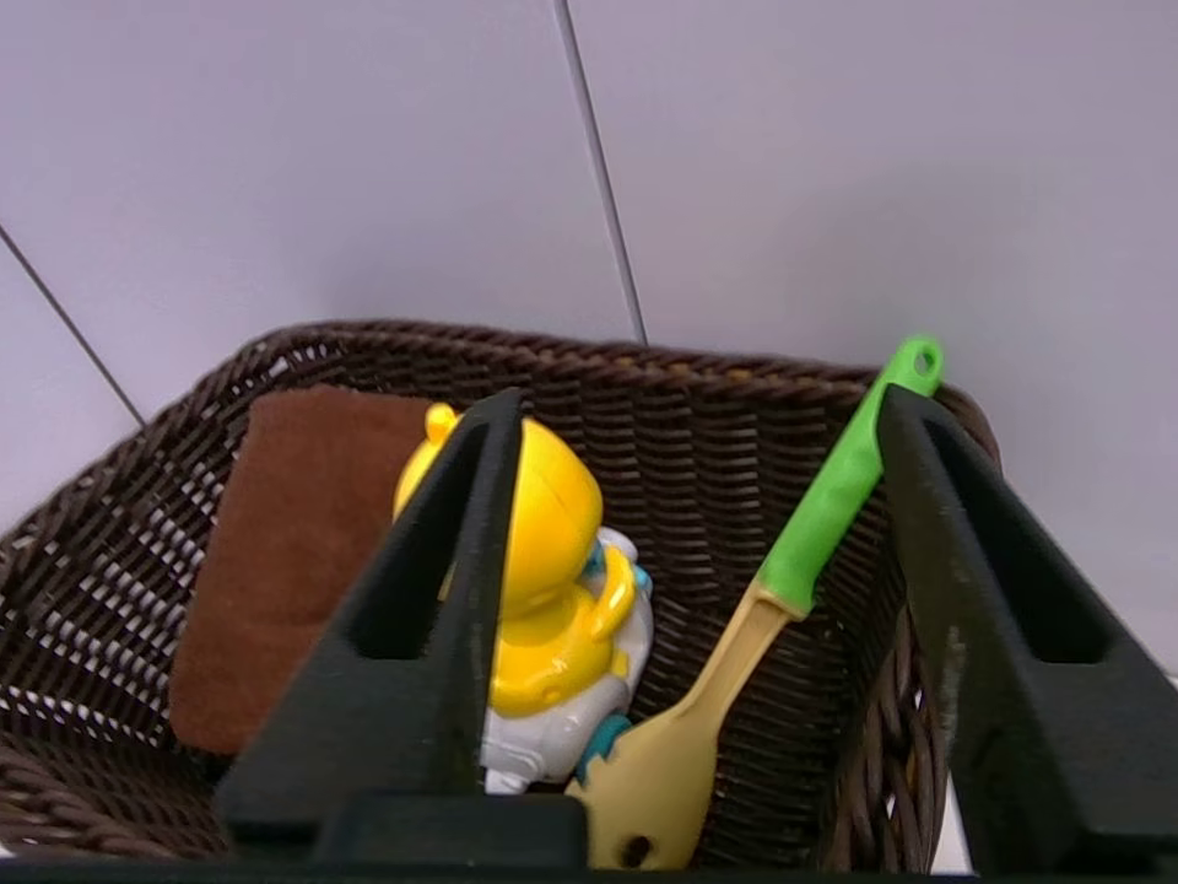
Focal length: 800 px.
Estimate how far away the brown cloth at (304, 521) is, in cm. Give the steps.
Real span ≈ 13.9 cm
Opposite edges: (228, 754), (348, 390)
Span in the image = √((348 − 228)² + (754 − 390)²) = 383 px
Depth = focal length × real span / span in the image = 800 × 13.9 / 383 = 29.0 cm
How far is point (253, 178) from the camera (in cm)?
31.2
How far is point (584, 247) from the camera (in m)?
0.263
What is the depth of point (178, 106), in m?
0.308
